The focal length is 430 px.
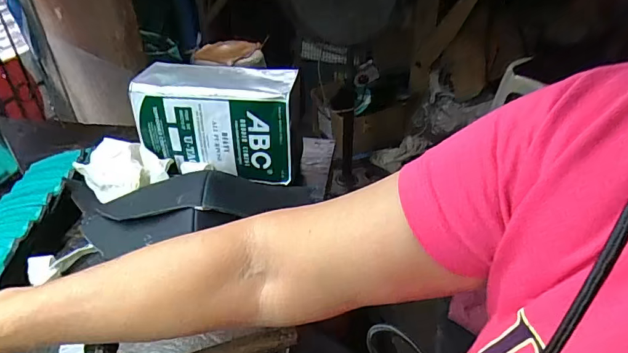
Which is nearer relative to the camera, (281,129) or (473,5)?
(281,129)

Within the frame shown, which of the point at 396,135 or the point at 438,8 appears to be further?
the point at 396,135

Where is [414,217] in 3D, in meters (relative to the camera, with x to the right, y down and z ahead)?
(0.062, 0.026, 0.269)

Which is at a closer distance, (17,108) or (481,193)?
(481,193)

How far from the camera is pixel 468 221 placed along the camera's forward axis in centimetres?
24.8

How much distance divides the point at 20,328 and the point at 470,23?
1906 mm

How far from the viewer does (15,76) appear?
1.83 meters

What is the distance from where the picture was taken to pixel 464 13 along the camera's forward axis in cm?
177.5

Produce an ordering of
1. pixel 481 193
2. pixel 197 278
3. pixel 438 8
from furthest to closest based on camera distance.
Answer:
pixel 438 8 → pixel 197 278 → pixel 481 193

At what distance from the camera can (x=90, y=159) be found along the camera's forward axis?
0.63 meters

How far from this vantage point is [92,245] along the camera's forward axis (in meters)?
0.54

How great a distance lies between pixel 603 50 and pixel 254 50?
1360 millimetres

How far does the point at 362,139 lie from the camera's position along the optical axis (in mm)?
1868

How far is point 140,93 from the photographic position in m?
0.59

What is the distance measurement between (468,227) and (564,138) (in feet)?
0.23

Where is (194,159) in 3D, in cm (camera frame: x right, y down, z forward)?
(-17.7, -2.5, 63.7)

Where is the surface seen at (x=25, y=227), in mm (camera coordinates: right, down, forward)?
(-349, 62, 520)

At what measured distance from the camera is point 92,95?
1.74 metres

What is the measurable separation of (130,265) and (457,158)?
25.0 centimetres

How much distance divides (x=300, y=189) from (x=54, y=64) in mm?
1747

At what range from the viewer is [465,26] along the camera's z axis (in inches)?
71.34

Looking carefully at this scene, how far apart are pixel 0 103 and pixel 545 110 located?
213.7 cm

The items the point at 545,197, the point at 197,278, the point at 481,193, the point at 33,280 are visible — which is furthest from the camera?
the point at 33,280
